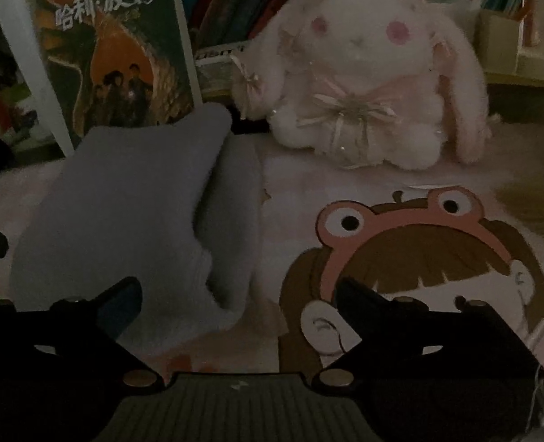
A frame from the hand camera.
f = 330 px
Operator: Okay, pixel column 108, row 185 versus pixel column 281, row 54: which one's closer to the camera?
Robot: Pixel column 108, row 185.
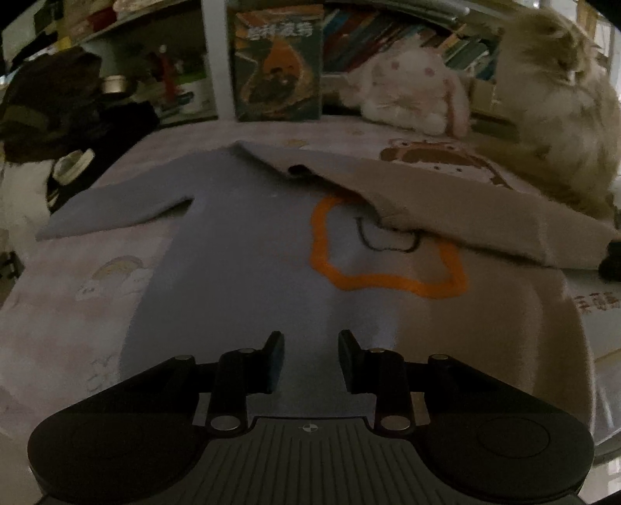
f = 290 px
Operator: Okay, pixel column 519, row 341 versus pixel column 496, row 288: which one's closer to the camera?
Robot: Pixel column 519, row 341.
